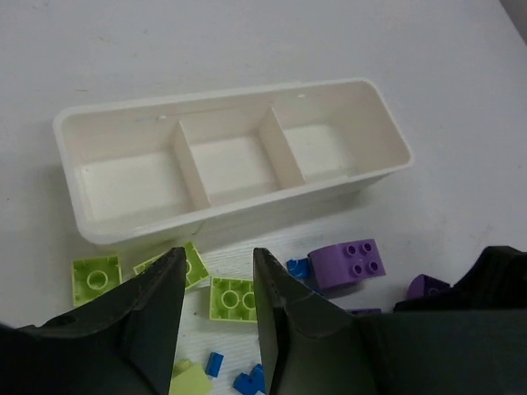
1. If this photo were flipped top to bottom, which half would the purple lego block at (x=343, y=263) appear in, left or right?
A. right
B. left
A
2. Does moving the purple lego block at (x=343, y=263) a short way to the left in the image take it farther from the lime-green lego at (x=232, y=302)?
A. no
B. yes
A
